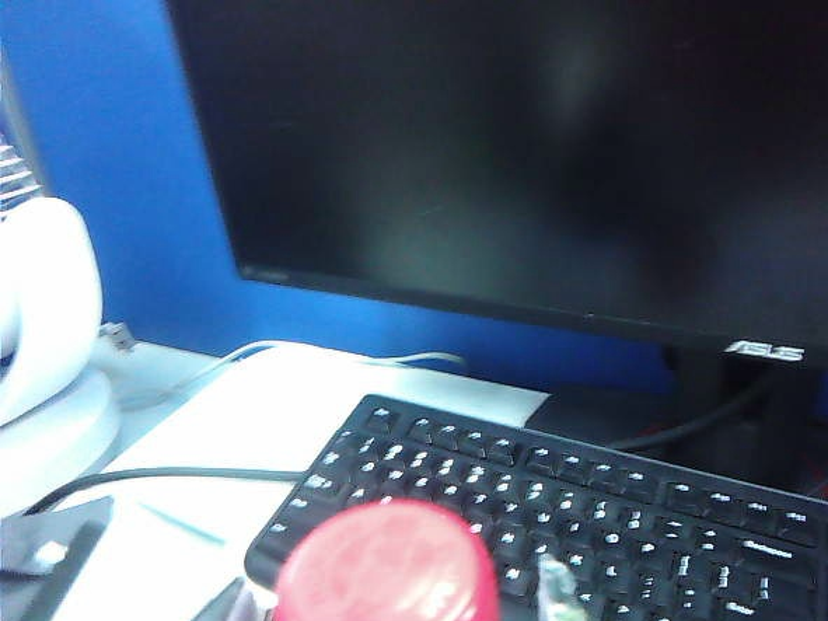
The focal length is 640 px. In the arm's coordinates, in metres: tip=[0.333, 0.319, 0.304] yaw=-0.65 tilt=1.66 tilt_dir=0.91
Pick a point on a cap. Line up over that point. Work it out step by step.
Cap: pixel (388, 588)
Where the gripper would land: (396, 582)
Error right in the picture ≈ 0.000 m
Error up in the picture ≈ -0.005 m
Picture right, in the arm's axes = (cos(yaw), sin(yaw)) = (cos(-0.65), sin(-0.65)) = (0.796, -0.605)
Picture up, in the arm's axes = (-sin(yaw), cos(yaw)) = (0.605, 0.796)
Move = error right * picture right + error up * picture up = 0.000 * (0.796, -0.605) + (-0.005) * (0.605, 0.796) = (-0.003, -0.004) m
Target = tip + move = (0.333, 0.319) + (-0.003, -0.004) = (0.330, 0.315) m
Length of the move = sqrt((-0.003)^2 + (-0.004)^2) = 0.005 m
Lined up before moving (within 0.02 m)? 0.005 < 0.02, so yes
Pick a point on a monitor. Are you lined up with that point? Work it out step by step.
Monitor: pixel (559, 167)
Where the gripper would land: (396, 582)
Error right in the picture ≈ 0.052 m
Error up in the picture ≈ 0.226 m
Picture right, in the arm's axes = (cos(yaw), sin(yaw)) = (cos(-0.65), sin(-0.65)) = (0.796, -0.605)
Picture up, in the arm's axes = (-sin(yaw), cos(yaw)) = (0.605, 0.796)
Move = error right * picture right + error up * picture up = 0.052 * (0.796, -0.605) + 0.226 * (0.605, 0.796) = (0.178, 0.148) m
Target = tip + move = (0.333, 0.319) + (0.178, 0.148) = (0.511, 0.467) m
Length of the move = sqrt(0.178^2 + 0.148^2) = 0.231 m
Lined up (within 0.02 m)? 0.231 >= 0.02, so no
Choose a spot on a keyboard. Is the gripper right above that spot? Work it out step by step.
Keyboard: pixel (671, 533)
Where the gripper would land: (396, 582)
Error right in the picture ≈ 0.109 m
Error up in the picture ≈ 0.194 m
Picture right, in the arm's axes = (cos(yaw), sin(yaw)) = (cos(-0.65), sin(-0.65)) = (0.796, -0.605)
Picture up, in the arm's axes = (-sin(yaw), cos(yaw)) = (0.605, 0.796)
Move = error right * picture right + error up * picture up = 0.109 * (0.796, -0.605) + 0.194 * (0.605, 0.796) = (0.204, 0.088) m
Target = tip + move = (0.333, 0.319) + (0.204, 0.088) = (0.537, 0.407) m
Length of the move = sqrt(0.204^2 + 0.088^2) = 0.222 m
Lined up (within 0.02 m)? 0.222 >= 0.02, so no
